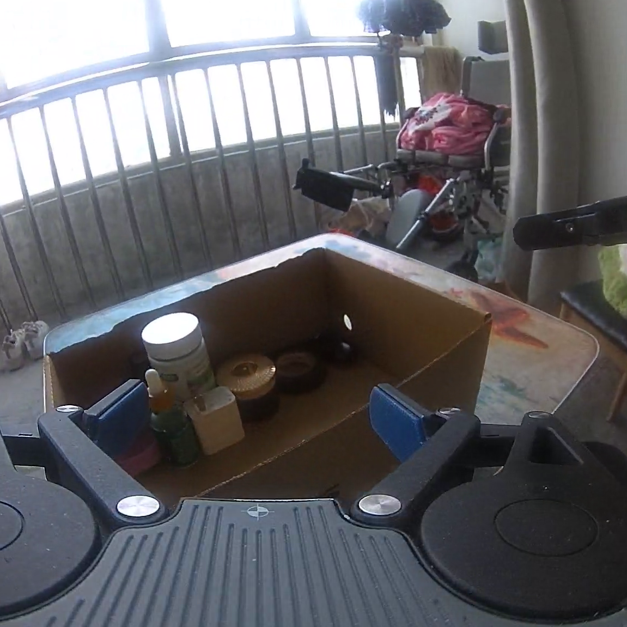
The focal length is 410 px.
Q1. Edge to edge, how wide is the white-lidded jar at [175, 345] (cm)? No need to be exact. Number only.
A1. 5

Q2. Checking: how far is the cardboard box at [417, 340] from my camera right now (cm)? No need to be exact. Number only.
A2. 38

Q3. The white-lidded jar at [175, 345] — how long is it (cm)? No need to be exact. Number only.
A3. 9

